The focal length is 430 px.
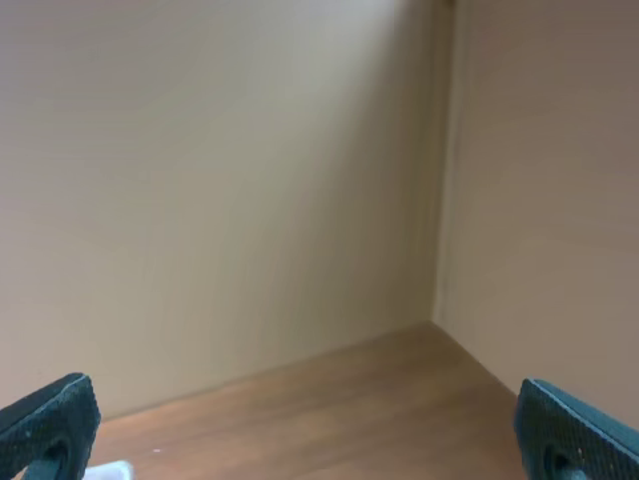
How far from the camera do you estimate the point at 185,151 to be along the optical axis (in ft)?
2.091

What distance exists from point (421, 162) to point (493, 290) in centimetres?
26.5

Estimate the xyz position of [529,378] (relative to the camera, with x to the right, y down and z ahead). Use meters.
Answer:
(0.357, 0.235, 0.744)

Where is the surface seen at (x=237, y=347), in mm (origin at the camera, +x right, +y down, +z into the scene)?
(-156, 204, 819)

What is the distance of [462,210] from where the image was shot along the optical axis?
81.2 cm

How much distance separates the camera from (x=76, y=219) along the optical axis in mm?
617

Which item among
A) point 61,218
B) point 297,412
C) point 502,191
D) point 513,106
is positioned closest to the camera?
point 61,218

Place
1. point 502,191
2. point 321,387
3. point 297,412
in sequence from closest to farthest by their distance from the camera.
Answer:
1. point 502,191
2. point 297,412
3. point 321,387

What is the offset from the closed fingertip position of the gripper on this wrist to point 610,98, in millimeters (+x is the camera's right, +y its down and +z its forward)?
(352, -205, 430)

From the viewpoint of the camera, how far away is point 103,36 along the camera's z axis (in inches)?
21.28

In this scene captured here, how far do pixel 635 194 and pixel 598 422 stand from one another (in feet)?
1.846

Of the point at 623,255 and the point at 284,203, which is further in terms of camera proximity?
the point at 284,203

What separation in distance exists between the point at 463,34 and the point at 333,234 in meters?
0.400

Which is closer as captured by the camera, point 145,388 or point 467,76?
point 467,76

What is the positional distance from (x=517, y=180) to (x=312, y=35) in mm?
386

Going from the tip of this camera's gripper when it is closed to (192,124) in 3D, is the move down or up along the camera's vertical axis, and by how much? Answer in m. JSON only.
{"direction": "up", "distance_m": 0.203}

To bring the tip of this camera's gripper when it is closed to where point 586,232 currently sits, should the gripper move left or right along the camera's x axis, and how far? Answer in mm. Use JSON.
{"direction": "right", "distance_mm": 364}

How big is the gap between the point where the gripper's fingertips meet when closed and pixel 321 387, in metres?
0.770

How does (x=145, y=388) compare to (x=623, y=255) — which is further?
(x=145, y=388)

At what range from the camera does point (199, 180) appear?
663 millimetres

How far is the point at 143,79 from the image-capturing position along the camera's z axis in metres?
0.578

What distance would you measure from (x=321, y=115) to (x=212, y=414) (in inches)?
22.05

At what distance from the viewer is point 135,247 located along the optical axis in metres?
0.665

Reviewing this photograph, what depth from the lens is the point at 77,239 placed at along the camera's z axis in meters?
0.628

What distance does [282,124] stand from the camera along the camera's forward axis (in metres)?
0.677

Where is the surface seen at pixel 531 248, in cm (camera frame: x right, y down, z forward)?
(33.2, 1.4, 68.4)

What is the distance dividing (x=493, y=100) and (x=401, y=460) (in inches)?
22.93
